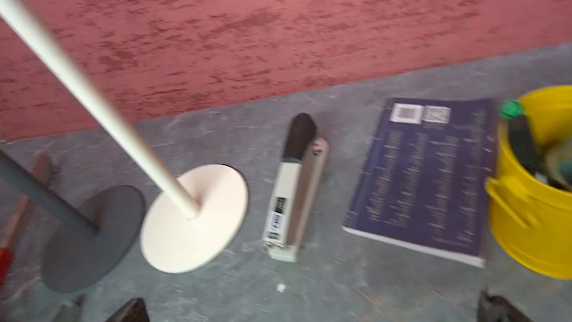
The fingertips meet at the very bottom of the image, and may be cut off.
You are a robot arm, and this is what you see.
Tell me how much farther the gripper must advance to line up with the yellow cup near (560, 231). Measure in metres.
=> The yellow cup near (560, 231) is 0.120 metres ahead.
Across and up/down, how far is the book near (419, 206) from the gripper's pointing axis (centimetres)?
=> It's 10.8 centimetres right and 13.2 centimetres down in the gripper's frame.
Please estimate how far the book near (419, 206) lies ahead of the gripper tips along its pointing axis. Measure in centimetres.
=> Close to 21.2 centimetres.
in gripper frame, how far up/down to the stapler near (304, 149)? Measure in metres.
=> You'd move 0.103 metres down.
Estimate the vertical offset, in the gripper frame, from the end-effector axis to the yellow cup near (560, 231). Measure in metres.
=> It's 0.078 metres down.
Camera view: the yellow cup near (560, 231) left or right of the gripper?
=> From what I can see, right.
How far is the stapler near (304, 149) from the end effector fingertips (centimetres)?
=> 28.7 centimetres from the fingertips.
